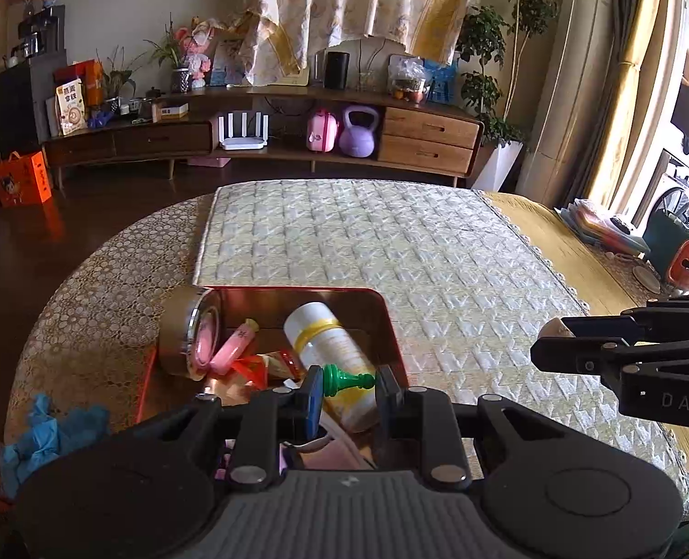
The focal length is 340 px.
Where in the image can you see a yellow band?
(313, 330)

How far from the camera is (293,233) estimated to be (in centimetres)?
46.9

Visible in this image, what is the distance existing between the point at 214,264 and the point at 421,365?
0.267 meters

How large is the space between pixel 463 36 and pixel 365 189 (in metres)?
1.461

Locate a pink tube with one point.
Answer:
(235, 345)

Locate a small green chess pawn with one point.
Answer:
(348, 380)

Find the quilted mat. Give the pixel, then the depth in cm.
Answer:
(399, 243), 48.1 cm

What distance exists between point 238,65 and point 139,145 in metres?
0.674

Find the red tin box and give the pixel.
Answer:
(390, 340)

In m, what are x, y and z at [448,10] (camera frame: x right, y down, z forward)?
(0.537, -1.424, 1.323)

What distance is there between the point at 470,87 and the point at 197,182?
61.95 inches

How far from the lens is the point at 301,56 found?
1457 millimetres

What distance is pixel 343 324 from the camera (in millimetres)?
320

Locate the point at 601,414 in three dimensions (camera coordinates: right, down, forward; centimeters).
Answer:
(28.4, 14.6, 27.6)

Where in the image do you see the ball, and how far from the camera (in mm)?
(553, 328), 165 mm

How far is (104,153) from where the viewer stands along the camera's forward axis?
1.451 metres

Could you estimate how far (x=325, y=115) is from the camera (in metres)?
1.555

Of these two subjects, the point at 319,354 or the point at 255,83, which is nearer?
the point at 319,354

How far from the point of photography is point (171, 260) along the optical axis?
1.322 ft

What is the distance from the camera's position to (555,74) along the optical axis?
1355 mm

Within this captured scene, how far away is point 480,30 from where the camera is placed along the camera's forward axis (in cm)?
126.8

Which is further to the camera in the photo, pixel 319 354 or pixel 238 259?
pixel 238 259

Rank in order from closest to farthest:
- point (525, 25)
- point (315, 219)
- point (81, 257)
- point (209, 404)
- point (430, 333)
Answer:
point (209, 404)
point (430, 333)
point (315, 219)
point (81, 257)
point (525, 25)
